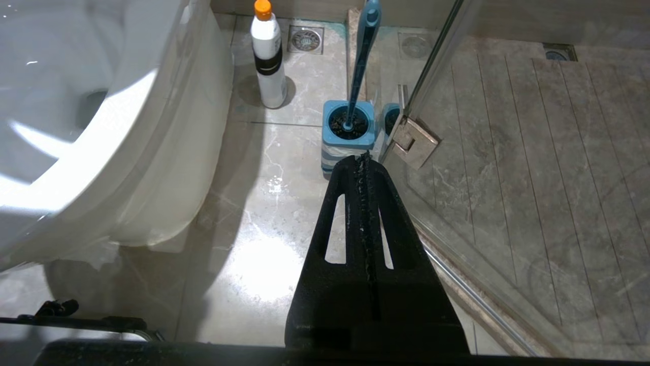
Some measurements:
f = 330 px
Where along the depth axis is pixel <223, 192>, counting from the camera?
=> 74.5 cm
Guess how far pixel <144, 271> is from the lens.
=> 67.8 cm
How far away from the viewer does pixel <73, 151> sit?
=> 33.0 cm
